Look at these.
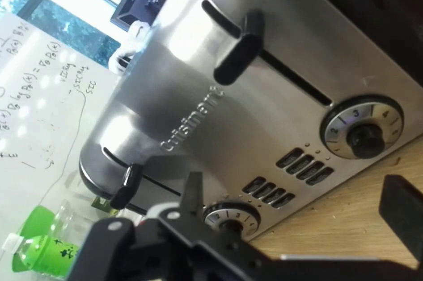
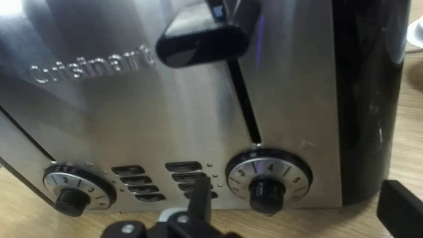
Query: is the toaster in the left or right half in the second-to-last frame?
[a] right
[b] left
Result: [a] right
